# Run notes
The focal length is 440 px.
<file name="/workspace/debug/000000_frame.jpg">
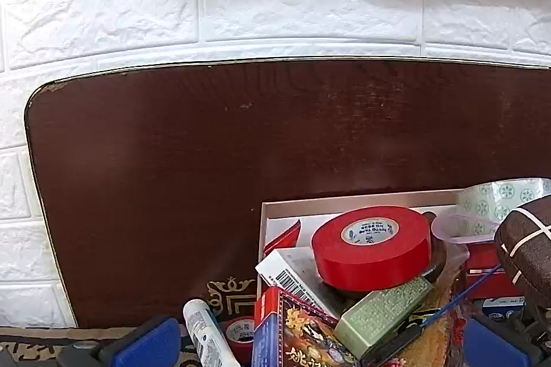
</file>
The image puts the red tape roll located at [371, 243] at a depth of 25 centimetres.
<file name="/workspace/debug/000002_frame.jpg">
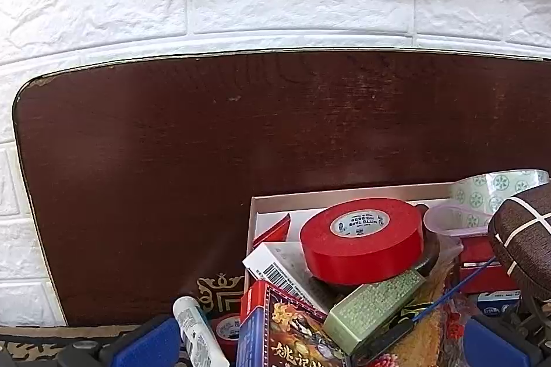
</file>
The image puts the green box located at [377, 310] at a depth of 22 centimetres.
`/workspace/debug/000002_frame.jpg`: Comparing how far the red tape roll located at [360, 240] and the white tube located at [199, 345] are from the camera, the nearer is the red tape roll.
